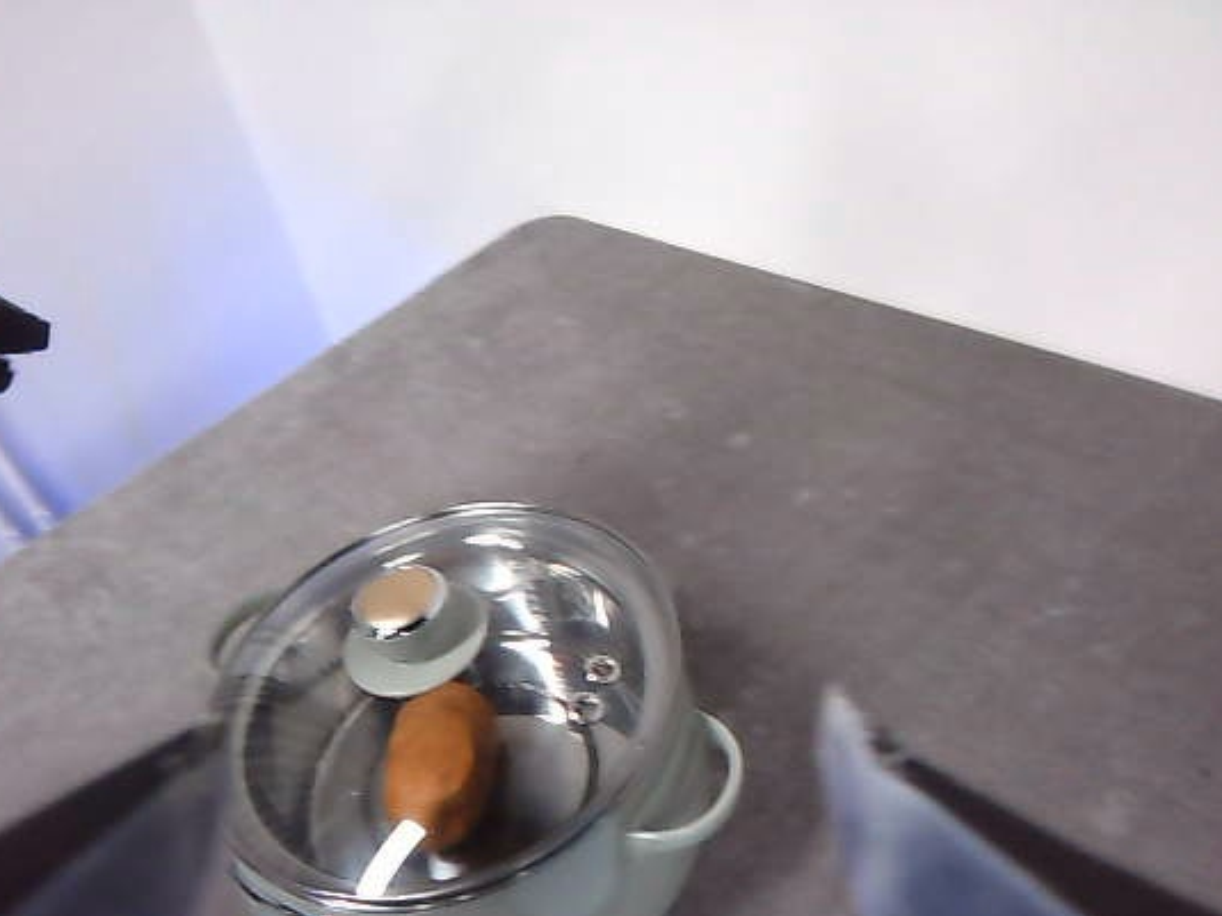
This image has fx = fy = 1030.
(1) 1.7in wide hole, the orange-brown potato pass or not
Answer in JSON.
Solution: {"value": false}
